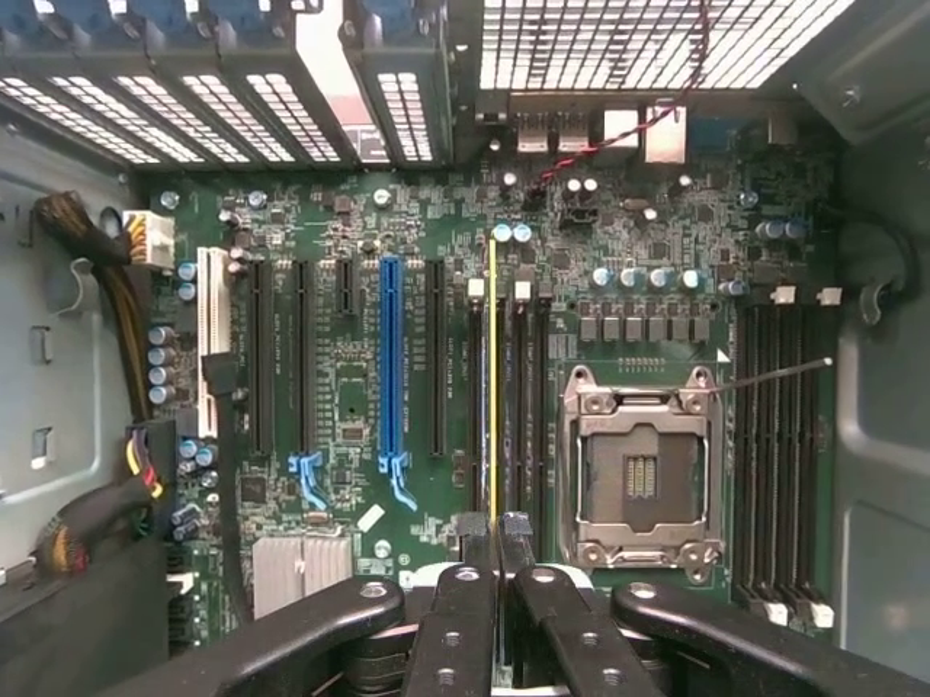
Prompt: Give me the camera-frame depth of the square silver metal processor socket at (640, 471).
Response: 26.5 cm

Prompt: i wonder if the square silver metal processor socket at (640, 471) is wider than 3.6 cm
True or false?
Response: true

